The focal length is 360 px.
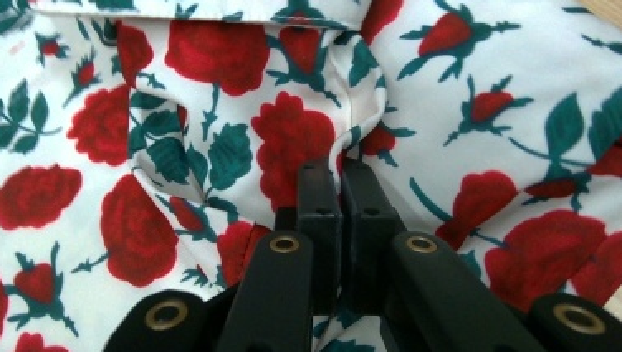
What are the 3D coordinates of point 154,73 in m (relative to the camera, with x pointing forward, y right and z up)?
(0.102, -0.045, 0.030)

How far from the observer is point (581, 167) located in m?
0.091

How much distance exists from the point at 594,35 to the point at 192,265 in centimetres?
12.7

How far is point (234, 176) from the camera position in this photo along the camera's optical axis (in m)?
0.098

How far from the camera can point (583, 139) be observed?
9.2 centimetres

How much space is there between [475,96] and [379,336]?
67 mm

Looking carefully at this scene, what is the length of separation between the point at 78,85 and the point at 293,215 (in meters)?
0.105

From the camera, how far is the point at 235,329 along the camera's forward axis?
50mm

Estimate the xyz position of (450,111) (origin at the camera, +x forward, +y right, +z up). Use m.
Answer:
(0.099, 0.038, 0.018)

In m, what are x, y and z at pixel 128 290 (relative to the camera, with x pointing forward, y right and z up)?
(0.112, -0.058, -0.036)

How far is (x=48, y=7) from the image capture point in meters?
0.119

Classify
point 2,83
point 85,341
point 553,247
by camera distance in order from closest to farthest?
1. point 553,247
2. point 85,341
3. point 2,83

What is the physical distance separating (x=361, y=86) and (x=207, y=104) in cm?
4.4

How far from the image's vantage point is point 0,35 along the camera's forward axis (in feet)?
0.472

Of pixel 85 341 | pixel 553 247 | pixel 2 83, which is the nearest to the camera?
pixel 553 247

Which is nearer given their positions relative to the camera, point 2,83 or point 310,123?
point 310,123

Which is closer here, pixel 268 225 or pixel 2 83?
pixel 268 225

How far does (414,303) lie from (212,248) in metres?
0.053

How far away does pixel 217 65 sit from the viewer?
0.100 m

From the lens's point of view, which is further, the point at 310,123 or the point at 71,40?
the point at 71,40

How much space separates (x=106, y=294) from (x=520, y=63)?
0.460 feet

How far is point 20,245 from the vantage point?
11.9 centimetres

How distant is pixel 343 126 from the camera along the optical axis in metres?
0.101
